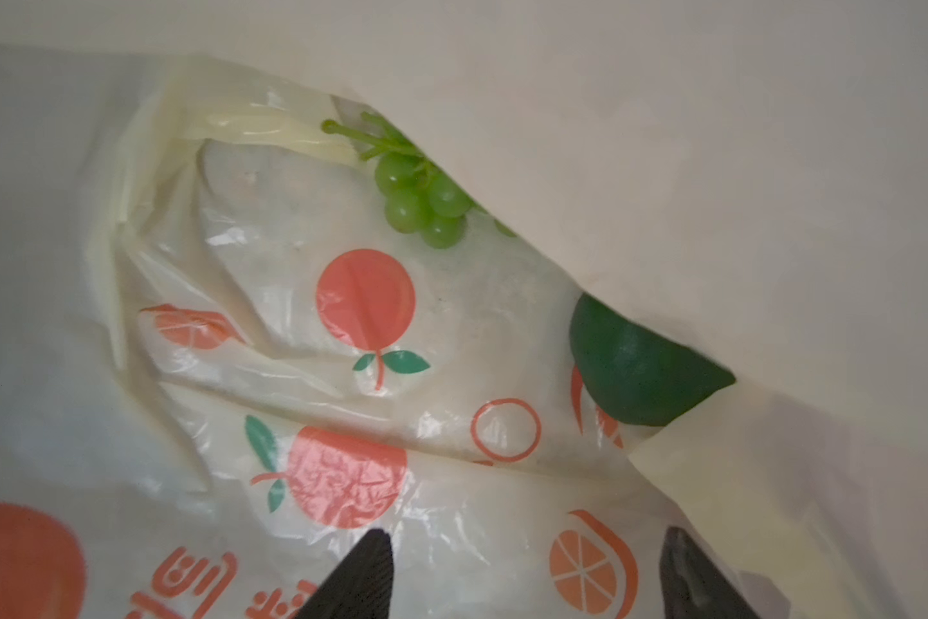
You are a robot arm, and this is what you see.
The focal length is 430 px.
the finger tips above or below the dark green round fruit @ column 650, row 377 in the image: below
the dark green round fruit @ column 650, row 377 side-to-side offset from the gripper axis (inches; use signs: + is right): +2.1
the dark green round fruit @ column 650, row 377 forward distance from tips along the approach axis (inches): 3.4
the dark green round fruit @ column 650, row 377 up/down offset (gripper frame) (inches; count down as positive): +0.9
